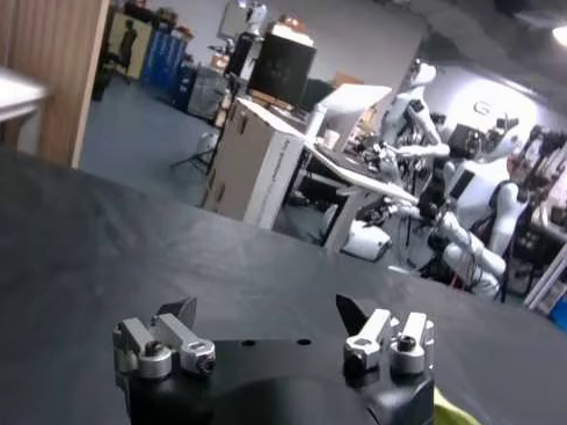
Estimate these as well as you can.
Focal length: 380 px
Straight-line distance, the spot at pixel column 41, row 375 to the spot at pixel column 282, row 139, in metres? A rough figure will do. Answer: 1.04 m
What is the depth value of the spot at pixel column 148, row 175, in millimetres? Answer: 2909 mm
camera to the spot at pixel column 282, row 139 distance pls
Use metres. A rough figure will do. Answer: 1.21 m
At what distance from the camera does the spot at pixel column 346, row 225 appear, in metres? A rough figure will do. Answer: 1.65 m
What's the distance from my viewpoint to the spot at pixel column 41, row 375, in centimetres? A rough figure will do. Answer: 24 cm
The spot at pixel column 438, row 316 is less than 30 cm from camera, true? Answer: no
